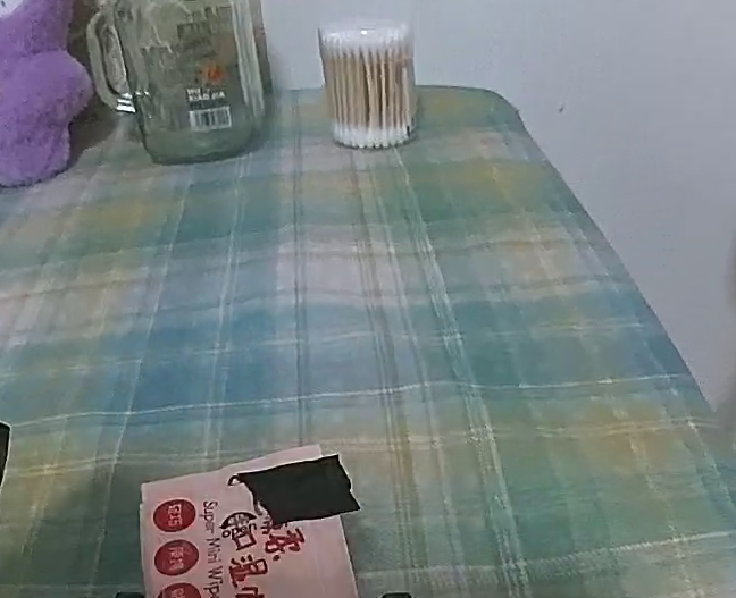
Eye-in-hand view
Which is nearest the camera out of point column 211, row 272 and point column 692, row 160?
Point column 211, row 272
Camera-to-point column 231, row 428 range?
About 22.6 cm
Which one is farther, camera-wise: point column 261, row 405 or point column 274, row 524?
Point column 261, row 405
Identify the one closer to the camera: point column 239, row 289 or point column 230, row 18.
Point column 239, row 289
